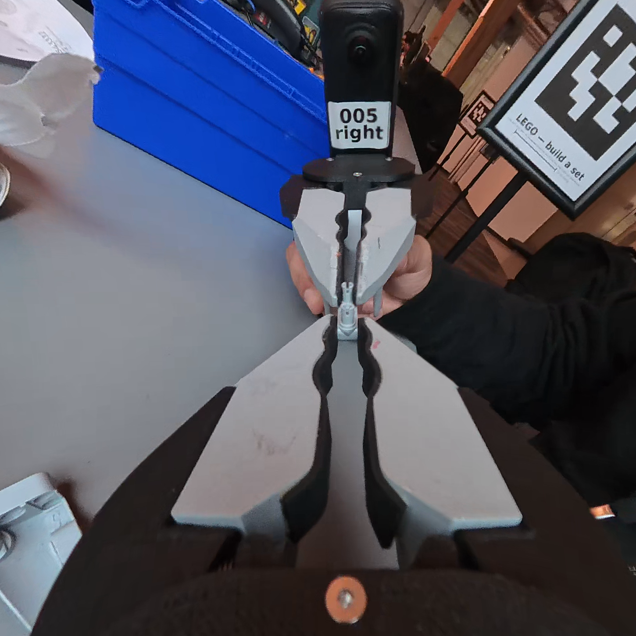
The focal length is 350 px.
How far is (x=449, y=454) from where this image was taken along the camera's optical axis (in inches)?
2.80

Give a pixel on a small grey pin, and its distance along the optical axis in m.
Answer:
(347,289), 0.145 m

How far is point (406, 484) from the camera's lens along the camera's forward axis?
6.5 cm

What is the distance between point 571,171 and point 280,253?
59.6cm

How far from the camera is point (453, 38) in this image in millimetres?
5277

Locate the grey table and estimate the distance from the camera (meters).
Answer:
(133,297), 0.210 meters

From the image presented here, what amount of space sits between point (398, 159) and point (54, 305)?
21.8 centimetres

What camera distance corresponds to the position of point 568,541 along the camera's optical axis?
0.174 ft

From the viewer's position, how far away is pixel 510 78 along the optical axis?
187.64 inches

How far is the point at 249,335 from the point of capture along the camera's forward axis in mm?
234

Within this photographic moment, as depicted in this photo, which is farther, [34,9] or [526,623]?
[34,9]

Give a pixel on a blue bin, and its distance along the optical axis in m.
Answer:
(201,83), 0.292 m

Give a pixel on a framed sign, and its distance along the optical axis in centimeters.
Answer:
[611, 69], 56.7 centimeters

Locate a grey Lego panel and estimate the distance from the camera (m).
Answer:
[14, 539], 0.114 m

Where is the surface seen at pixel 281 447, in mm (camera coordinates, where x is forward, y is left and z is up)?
(76, 8, -29)

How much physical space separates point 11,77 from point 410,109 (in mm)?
2980

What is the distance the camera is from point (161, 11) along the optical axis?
0.266 metres

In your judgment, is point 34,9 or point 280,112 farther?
point 34,9

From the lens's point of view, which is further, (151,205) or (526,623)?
(151,205)

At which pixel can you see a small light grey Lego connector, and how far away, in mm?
[345,319], 138 mm

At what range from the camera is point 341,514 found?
0.565ft

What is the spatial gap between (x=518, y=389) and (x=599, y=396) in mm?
71

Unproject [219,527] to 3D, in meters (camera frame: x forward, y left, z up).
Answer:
(0.061, 0.017, -0.038)
